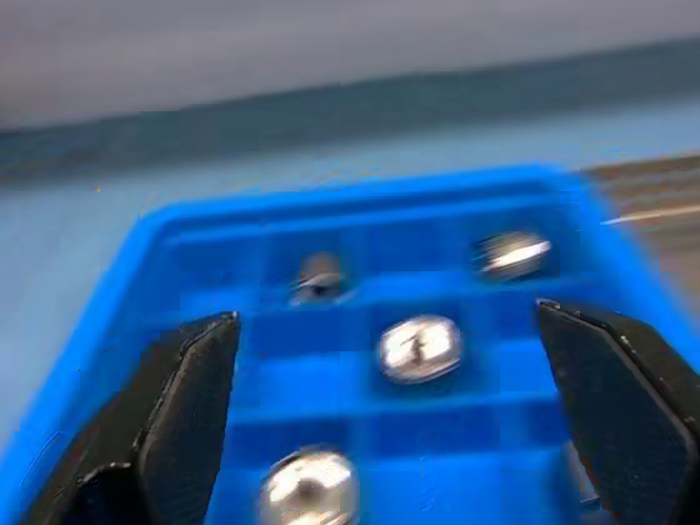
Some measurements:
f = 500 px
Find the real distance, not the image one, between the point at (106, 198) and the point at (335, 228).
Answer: approximately 23.3cm
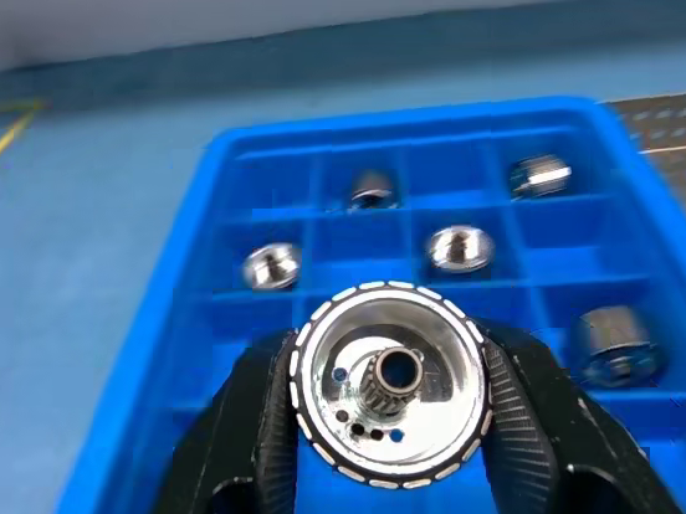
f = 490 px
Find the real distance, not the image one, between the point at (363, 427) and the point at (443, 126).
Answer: approximately 22.8cm
